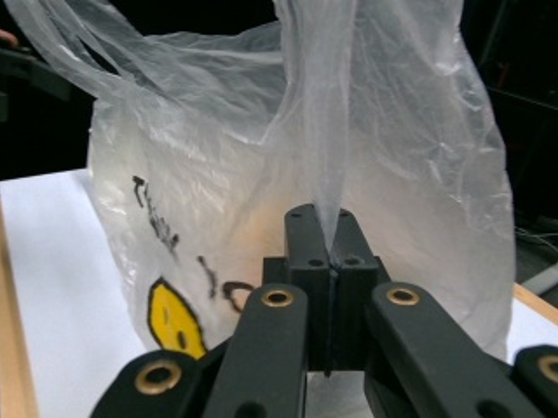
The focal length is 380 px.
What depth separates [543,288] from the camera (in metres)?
1.495

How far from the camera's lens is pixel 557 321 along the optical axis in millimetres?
454

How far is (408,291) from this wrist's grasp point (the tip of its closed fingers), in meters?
0.044

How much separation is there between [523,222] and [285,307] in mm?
2216

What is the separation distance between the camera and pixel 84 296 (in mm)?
413

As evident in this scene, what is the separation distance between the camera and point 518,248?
1757 millimetres

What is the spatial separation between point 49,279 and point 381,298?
45.9cm

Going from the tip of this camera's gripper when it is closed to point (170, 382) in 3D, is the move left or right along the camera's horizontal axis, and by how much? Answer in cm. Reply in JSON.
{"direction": "left", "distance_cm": 2.6}

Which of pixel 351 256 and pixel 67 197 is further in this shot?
pixel 67 197

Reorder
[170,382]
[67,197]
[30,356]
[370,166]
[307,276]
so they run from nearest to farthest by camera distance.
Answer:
[170,382] → [307,276] → [370,166] → [30,356] → [67,197]

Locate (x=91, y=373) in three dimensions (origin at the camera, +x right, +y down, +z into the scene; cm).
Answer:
(-16.8, 14.8, 34.1)

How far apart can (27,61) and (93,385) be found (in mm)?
302

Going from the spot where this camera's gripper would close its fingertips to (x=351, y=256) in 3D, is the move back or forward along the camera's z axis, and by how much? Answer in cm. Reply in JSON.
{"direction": "back", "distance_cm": 3.0}

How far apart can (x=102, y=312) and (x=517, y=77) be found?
207.9cm

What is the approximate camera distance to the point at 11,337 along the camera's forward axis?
0.372m

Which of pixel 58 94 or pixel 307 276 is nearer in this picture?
pixel 307 276

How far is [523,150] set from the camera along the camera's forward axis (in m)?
1.575

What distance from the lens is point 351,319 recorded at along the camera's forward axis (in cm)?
7.9

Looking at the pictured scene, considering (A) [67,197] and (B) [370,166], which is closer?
(B) [370,166]

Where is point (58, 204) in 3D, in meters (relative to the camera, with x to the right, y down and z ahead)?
(-0.317, -0.006, 0.546)

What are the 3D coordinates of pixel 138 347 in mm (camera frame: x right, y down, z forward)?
(-136, 134, 367)

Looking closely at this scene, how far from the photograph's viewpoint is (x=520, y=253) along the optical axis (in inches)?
67.92

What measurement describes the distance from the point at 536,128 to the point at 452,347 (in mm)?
1792

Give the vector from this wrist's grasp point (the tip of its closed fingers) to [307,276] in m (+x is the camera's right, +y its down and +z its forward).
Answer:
(-0.004, 0.007, -0.034)

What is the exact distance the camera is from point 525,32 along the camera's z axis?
173.1cm

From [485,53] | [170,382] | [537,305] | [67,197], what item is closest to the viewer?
[170,382]

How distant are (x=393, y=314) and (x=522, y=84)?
216.2 cm
